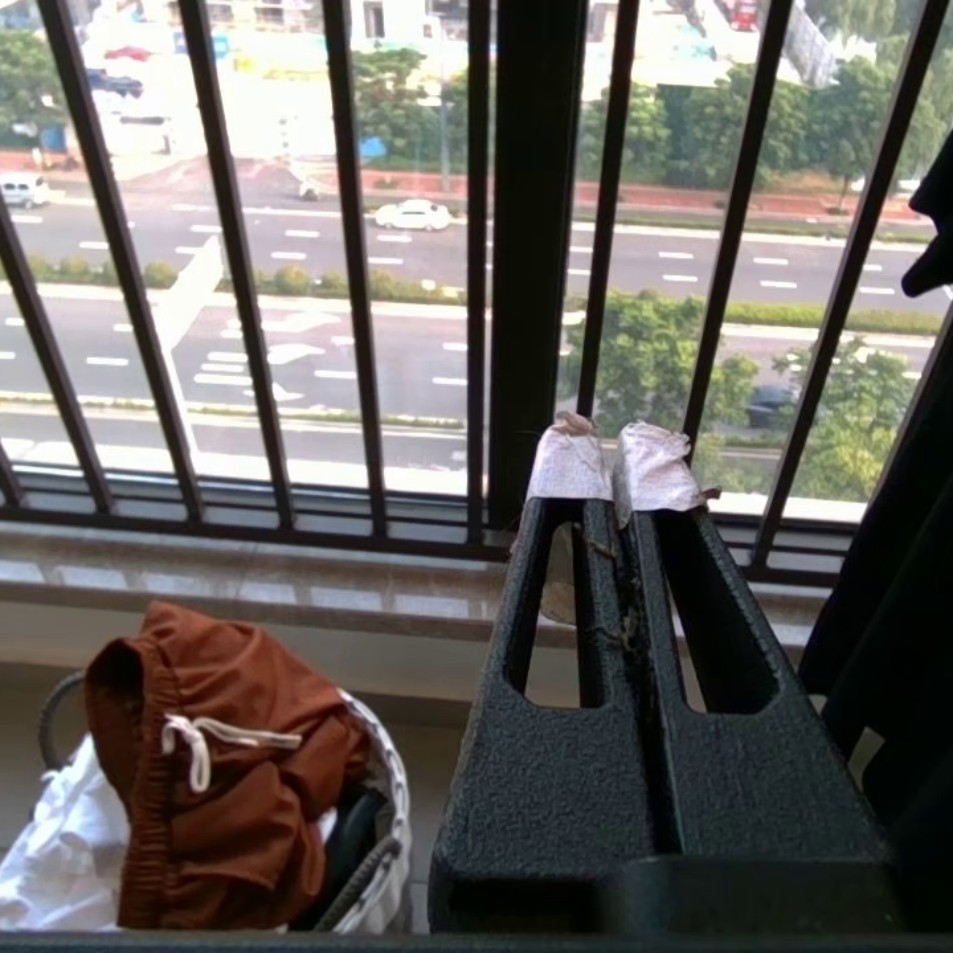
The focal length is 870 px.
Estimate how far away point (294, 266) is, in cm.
94.2
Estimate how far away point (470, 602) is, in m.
1.165
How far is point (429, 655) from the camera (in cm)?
122.6
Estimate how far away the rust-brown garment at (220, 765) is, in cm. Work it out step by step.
Real size ≈ 24.7 cm
Edges: (101, 765), (365, 765)
Size in pixels = 365 - 101 = 264 px
Distance from the camera = focal length · real size / size in pixels = 870 · 24.7 / 264 = 81.4 cm
